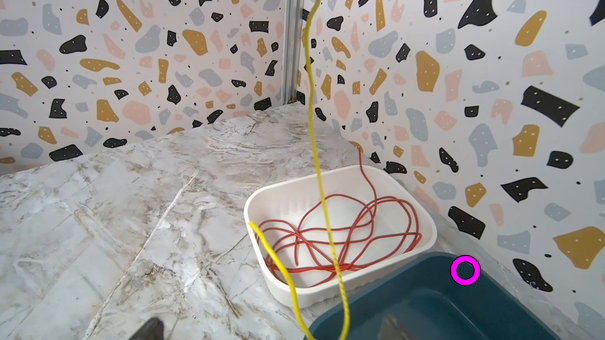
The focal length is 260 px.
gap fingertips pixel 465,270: 32 centimetres
